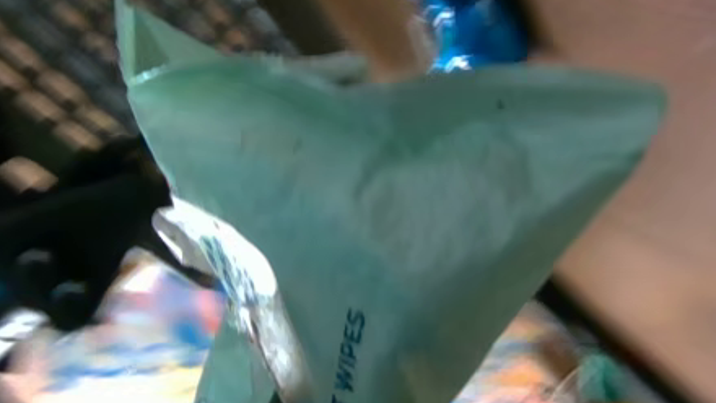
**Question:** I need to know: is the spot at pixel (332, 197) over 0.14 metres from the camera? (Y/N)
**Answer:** N

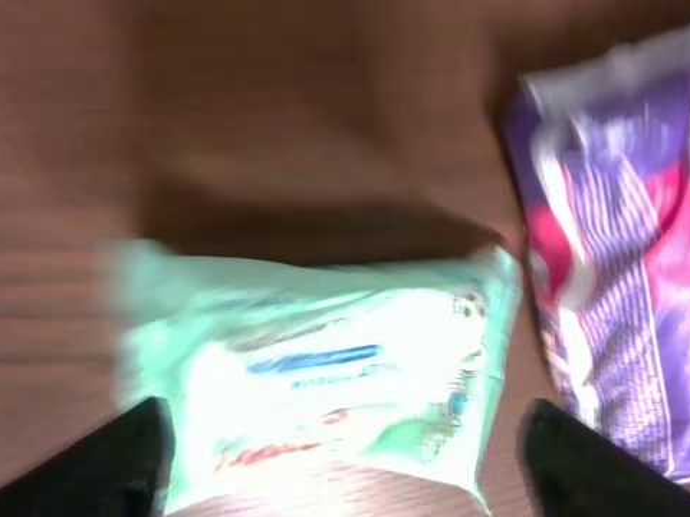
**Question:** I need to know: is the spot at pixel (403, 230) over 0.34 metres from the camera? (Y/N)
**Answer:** N

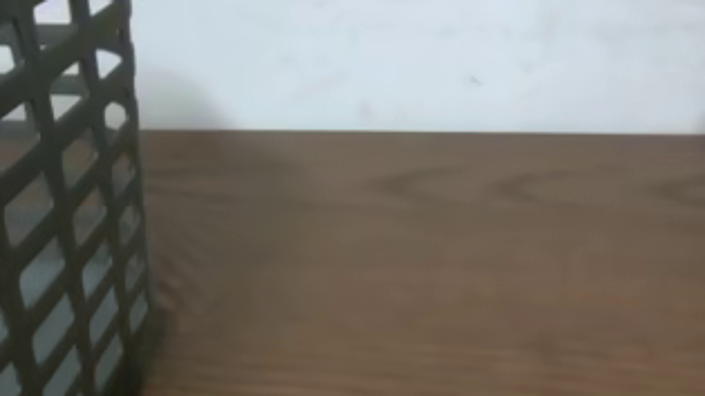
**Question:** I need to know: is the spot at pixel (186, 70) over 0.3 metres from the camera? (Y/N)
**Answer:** Y

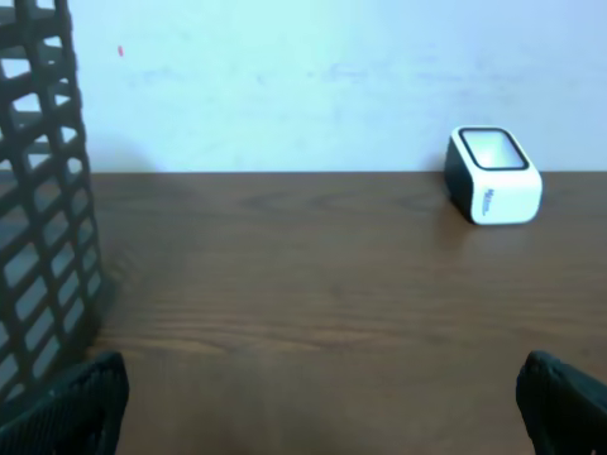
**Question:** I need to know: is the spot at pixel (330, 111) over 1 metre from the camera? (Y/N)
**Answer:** N

